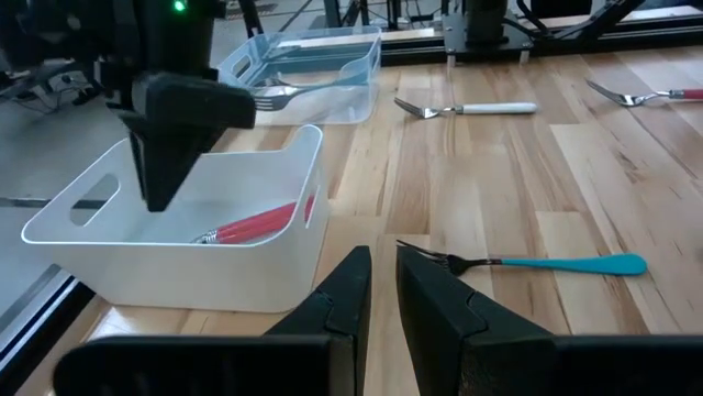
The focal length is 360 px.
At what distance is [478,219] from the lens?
306 millimetres

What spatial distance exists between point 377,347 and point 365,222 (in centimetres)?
11.7

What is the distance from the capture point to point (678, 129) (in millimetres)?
363

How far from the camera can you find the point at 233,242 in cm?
31.6

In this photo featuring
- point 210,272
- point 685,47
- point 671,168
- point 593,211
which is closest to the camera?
point 210,272

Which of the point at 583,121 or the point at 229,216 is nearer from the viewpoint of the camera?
the point at 229,216

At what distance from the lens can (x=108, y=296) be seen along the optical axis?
274 millimetres

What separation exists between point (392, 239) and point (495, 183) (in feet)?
0.393

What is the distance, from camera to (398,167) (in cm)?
37.7

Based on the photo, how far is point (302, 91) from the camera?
45.7 cm

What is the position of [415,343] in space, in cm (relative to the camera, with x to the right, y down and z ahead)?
(1.5, 3.4, 8.5)

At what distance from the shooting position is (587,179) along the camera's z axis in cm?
32.5

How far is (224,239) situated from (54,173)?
2.655 metres

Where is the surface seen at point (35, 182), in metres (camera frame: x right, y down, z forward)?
(-1.988, -0.119, 2.198)

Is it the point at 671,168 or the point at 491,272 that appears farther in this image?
the point at 671,168

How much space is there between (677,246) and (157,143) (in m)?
0.372

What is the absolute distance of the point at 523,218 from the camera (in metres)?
0.300
